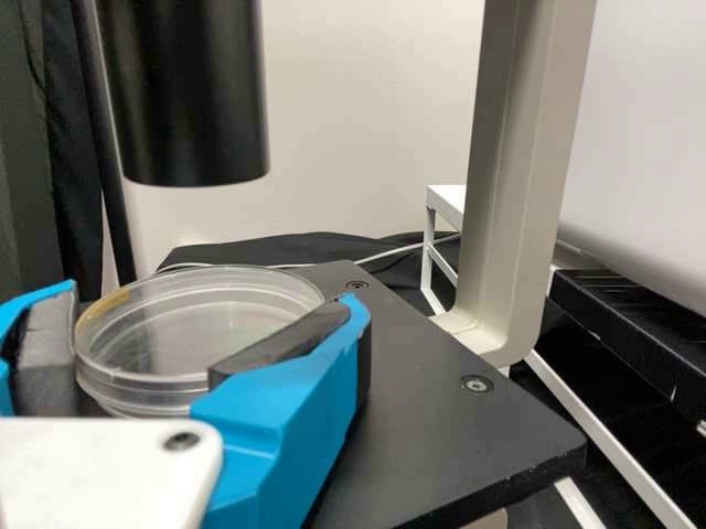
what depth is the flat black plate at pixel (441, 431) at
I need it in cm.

16.8 centimetres.

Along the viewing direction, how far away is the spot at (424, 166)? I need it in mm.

Looks like 904 millimetres.

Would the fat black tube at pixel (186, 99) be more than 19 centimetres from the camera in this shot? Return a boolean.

false

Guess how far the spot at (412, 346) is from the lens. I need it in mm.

Around 216 millimetres.

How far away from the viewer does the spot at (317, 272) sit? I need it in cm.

Close to 29.1 centimetres.

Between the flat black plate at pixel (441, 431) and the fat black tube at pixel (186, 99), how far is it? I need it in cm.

Close to 13.0 centimetres.

